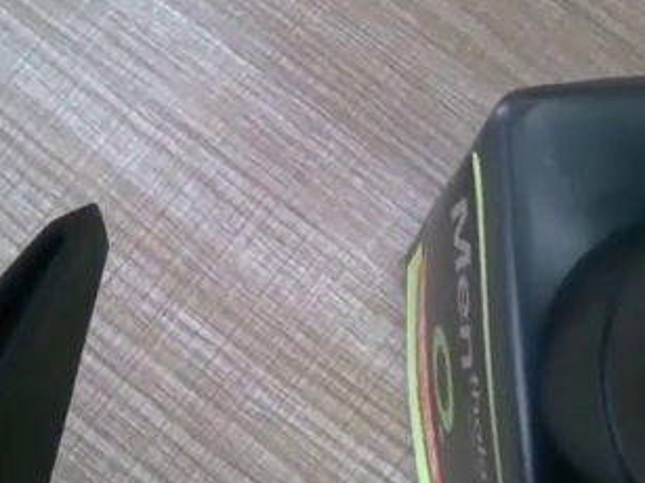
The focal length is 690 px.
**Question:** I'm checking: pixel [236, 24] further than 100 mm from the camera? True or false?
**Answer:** true

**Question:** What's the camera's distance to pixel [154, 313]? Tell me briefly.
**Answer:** Estimated at 163 mm.

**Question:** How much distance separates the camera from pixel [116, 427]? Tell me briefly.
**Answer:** Close to 160 mm.

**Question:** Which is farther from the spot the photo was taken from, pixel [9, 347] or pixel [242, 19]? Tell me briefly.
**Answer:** It would be pixel [242, 19].

